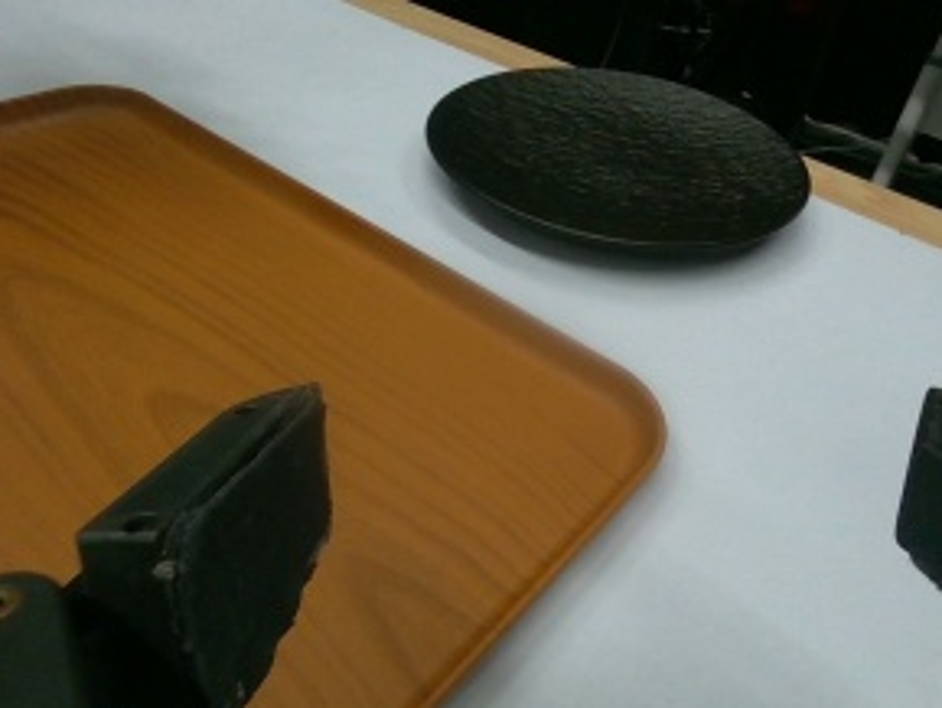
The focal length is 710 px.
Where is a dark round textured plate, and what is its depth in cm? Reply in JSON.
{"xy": [614, 154], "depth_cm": 40.7}
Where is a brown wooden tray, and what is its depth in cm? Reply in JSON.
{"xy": [109, 282], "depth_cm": 28.9}
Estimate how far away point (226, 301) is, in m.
0.288
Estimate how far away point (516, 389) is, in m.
0.269
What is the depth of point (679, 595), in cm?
21.6
